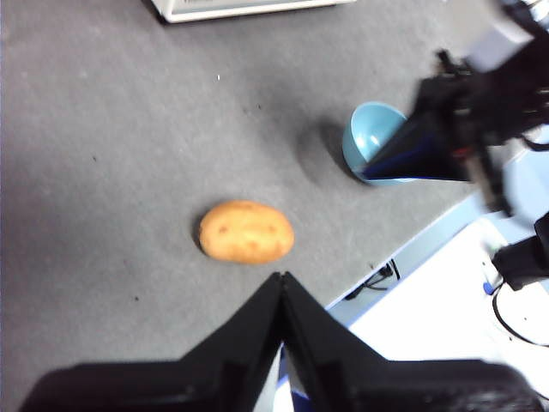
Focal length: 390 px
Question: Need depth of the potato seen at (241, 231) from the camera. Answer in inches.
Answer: The camera is 15.0 inches from the potato seen at (241, 231).

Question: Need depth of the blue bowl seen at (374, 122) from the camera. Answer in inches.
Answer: The camera is 21.8 inches from the blue bowl seen at (374, 122).

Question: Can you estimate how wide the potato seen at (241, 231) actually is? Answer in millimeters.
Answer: I'd estimate 65 millimeters.

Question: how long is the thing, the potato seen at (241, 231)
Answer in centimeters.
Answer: I'd put the potato seen at (241, 231) at 9.8 centimeters.

